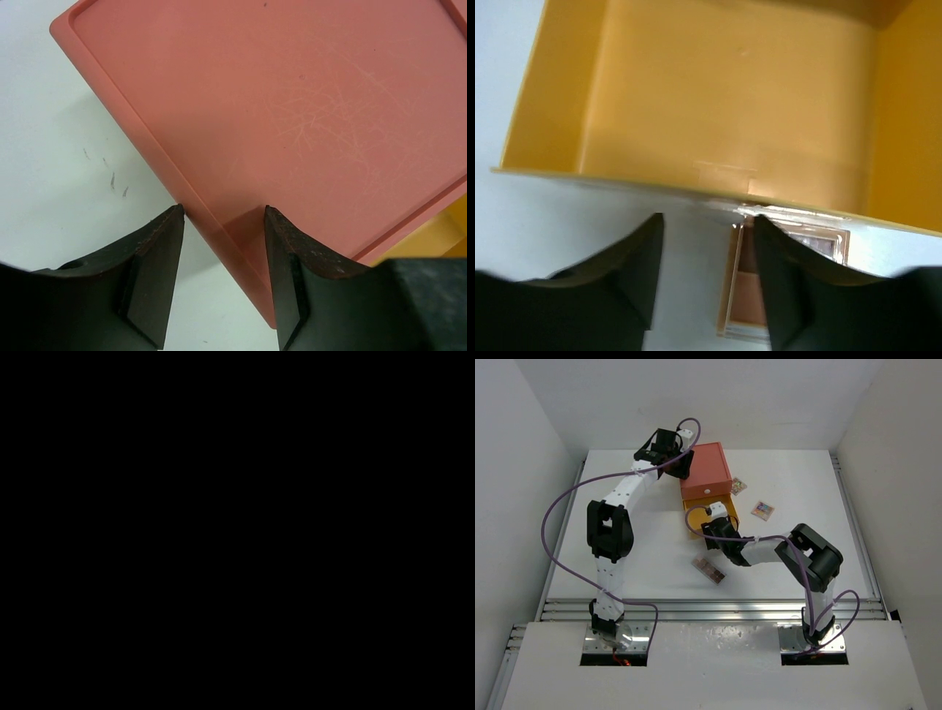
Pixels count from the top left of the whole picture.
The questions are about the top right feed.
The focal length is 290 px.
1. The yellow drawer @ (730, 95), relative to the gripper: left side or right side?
right
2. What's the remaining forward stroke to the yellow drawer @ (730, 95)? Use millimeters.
76
